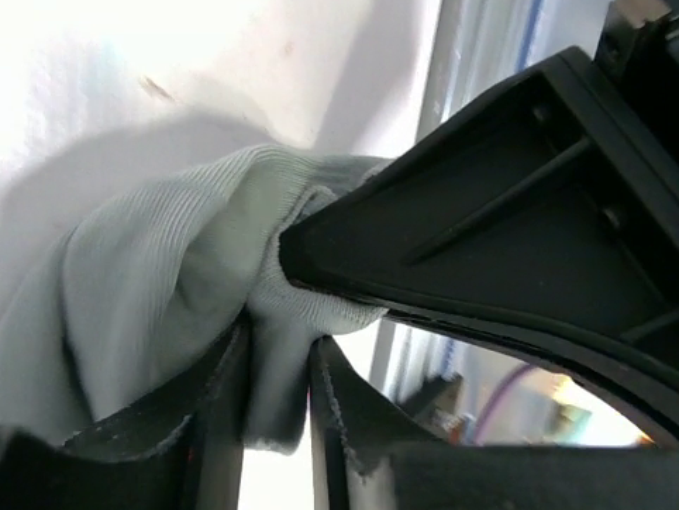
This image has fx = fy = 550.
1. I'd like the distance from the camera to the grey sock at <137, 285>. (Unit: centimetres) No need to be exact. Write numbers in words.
ten centimetres
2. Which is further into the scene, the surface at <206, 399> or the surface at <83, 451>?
the surface at <206, 399>
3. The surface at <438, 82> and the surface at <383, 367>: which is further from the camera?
the surface at <383, 367>
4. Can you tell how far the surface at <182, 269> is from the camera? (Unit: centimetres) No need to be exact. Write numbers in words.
twelve centimetres
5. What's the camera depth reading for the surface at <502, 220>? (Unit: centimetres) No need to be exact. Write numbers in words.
thirteen centimetres
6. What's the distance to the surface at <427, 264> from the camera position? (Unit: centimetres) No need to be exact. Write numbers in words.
thirteen centimetres
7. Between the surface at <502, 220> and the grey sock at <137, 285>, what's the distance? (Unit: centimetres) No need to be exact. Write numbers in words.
eight centimetres
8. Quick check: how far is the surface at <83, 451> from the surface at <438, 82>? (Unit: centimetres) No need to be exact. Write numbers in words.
eighteen centimetres
